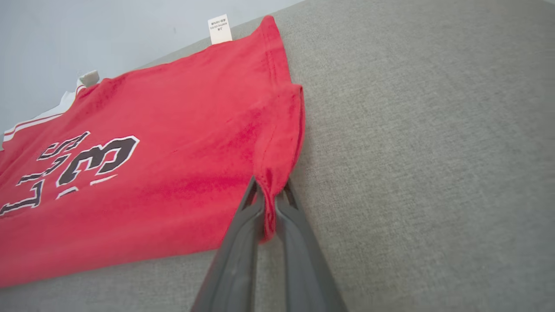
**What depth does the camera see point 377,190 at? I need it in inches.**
4.4 inches

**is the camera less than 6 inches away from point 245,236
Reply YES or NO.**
YES

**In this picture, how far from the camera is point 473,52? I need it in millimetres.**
150 millimetres

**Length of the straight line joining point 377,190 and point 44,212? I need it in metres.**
0.239 metres

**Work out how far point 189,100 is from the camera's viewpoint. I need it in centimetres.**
20.4 centimetres

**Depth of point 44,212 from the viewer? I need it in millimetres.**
156 millimetres

